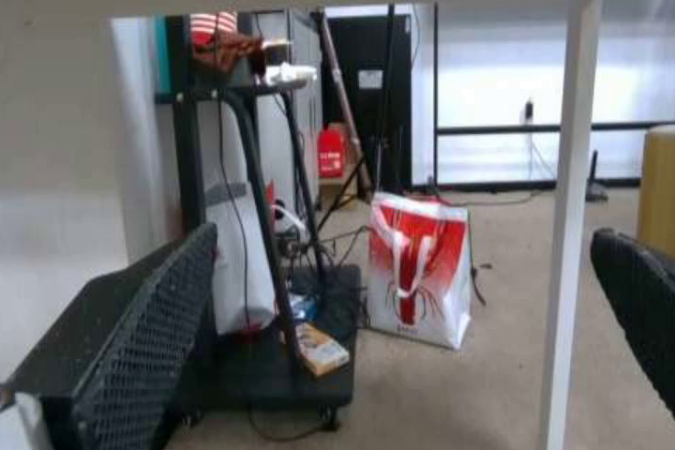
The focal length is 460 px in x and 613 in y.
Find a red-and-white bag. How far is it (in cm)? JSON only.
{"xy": [419, 257], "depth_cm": 128.2}
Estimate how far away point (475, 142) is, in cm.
291.0
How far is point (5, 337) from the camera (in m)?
0.925
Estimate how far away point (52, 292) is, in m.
0.905
